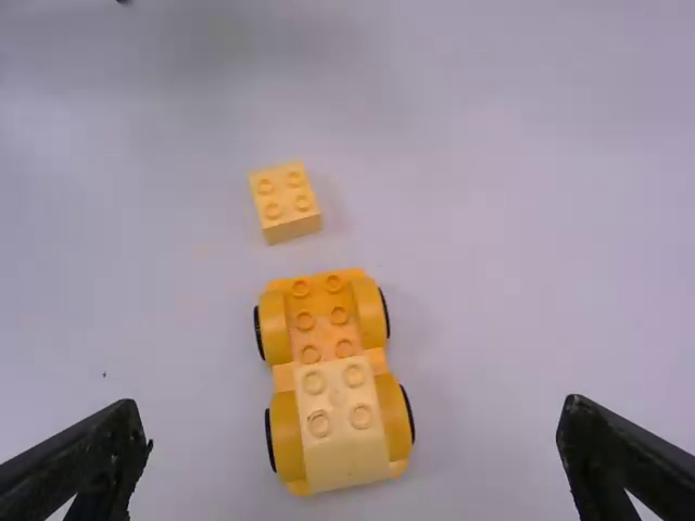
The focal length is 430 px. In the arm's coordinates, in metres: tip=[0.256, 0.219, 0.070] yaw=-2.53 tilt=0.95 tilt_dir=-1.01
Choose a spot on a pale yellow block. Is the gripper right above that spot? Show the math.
Pale yellow block: pixel (342, 424)
Going straight down, the gripper lands at: (341, 450)
Error right in the picture ≈ 0.000 m
Error up in the picture ≈ 0.009 m
Picture right, in the arm's axes = (cos(yaw), sin(yaw)) = (cos(-2.53), sin(-2.53)) = (-0.819, -0.574)
Picture up, in the arm's axes = (-sin(yaw), cos(yaw)) = (0.574, -0.819)
Move = error right * picture right + error up * picture up = 0.000 * (-0.819, -0.574) + 0.009 * (0.574, -0.819) = (0.005, -0.007) m
Target = tip + move = (0.256, 0.219) + (0.005, -0.007) = (0.261, 0.212) m
Length of the move = sqrt(0.005^2 + (-0.007)^2) = 0.009 m
Lined up (within 0.02 m)? 0.009 < 0.02, so yes
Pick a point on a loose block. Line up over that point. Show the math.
Loose block: pixel (285, 202)
Going straight down, the gripper lands at: (341, 450)
Error right in the picture ≈ -0.029 m
Error up in the picture ≈ 0.122 m
Picture right, in the arm's axes = (cos(yaw), sin(yaw)) = (cos(-2.53), sin(-2.53)) = (-0.819, -0.574)
Picture up, in the arm's axes = (-sin(yaw), cos(yaw)) = (0.574, -0.819)
Move = error right * picture right + error up * picture up = -0.029 * (-0.819, -0.574) + 0.122 * (0.574, -0.819) = (0.094, -0.083) m
Target = tip + move = (0.256, 0.219) + (0.094, -0.083) = (0.350, 0.136) m
Length of the move = sqrt(0.094^2 + (-0.083)^2) = 0.125 m
Lined up to begin with (within 0.02 m)? 0.125 >= 0.02, so no
